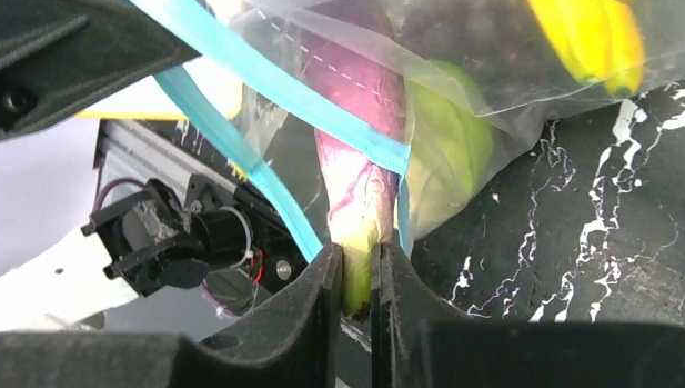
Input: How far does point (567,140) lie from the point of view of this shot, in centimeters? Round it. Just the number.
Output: 32
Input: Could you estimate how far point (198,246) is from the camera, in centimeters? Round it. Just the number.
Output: 45
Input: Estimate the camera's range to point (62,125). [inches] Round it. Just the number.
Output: 26
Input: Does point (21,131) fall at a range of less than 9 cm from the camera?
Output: no
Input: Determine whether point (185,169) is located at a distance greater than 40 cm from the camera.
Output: yes
